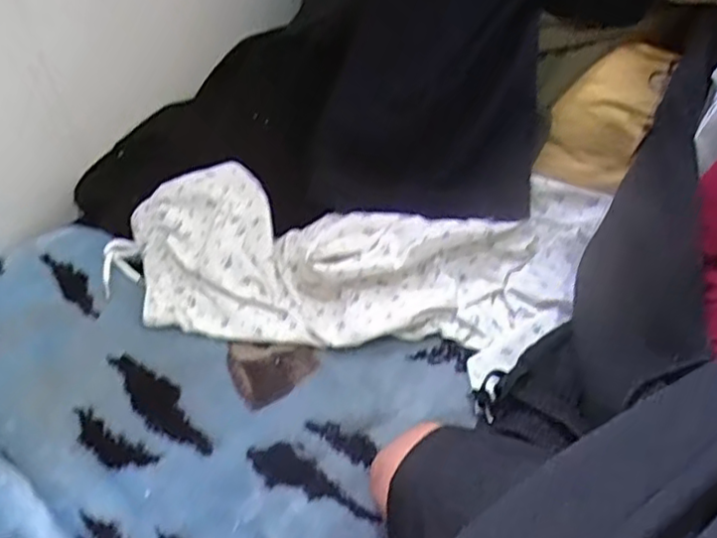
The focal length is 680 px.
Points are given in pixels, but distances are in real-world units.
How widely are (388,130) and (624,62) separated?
29.8cm

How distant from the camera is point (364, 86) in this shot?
83.2 centimetres

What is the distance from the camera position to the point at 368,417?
2.133 feet

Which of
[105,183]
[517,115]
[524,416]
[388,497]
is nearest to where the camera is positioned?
[388,497]

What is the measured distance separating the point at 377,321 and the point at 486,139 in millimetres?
237

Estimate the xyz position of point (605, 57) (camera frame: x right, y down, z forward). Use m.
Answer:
(0.230, -0.197, 0.632)

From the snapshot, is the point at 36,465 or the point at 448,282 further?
the point at 448,282

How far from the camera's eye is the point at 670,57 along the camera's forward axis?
0.642m

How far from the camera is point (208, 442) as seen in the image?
60.8cm

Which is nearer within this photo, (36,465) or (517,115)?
(36,465)

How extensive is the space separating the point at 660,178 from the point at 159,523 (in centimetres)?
57.3

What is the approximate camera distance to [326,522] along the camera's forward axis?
1.880 feet

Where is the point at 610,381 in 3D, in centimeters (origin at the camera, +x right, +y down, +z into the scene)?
(21.2, 9.5, 57.0)

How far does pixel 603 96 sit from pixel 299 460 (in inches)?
17.69

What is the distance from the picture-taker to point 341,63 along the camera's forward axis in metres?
0.835

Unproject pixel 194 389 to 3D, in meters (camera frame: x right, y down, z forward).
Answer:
(-0.156, 0.115, 0.646)

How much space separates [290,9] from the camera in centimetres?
89.4

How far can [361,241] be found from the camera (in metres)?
0.709

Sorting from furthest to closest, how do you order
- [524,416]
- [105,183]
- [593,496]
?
[105,183], [524,416], [593,496]

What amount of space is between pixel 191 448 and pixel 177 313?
153mm

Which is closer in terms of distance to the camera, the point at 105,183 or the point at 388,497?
the point at 388,497

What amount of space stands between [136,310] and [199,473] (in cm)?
20.3

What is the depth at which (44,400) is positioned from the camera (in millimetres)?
640
